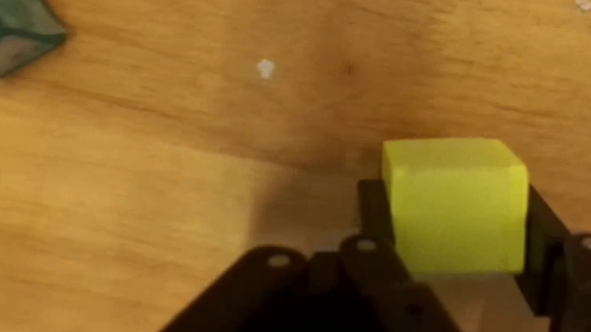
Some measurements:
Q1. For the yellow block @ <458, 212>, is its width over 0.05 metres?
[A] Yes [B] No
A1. B

